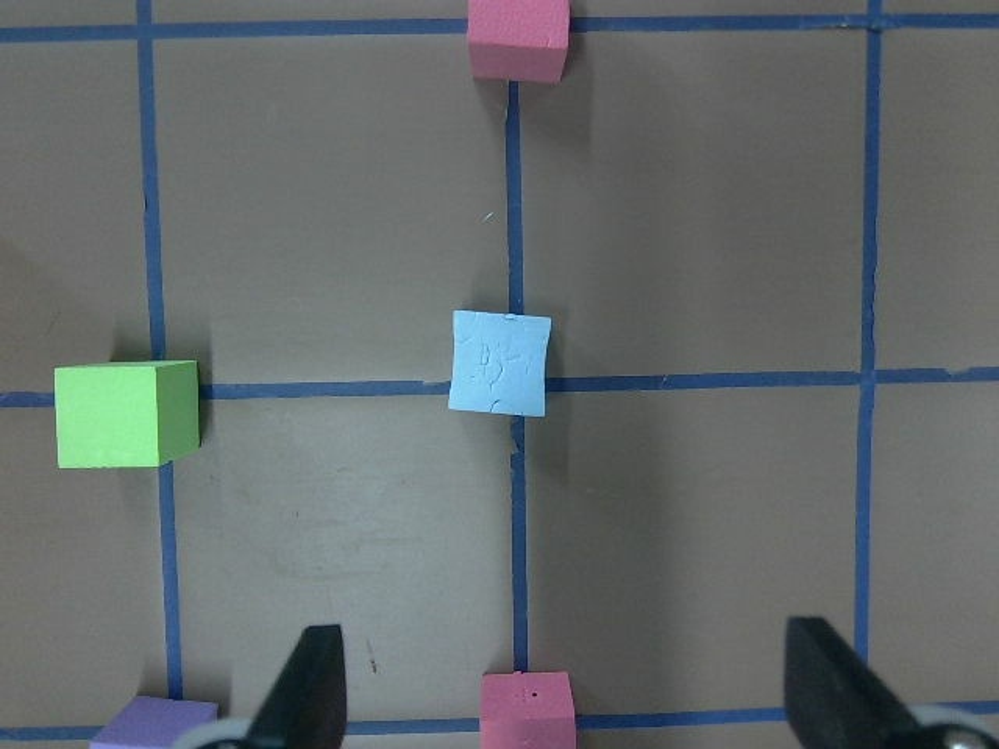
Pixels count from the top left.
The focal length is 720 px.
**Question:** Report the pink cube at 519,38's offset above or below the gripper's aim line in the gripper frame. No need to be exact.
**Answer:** up by 23 centimetres

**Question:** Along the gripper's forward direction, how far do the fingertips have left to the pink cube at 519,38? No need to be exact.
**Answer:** 30 centimetres

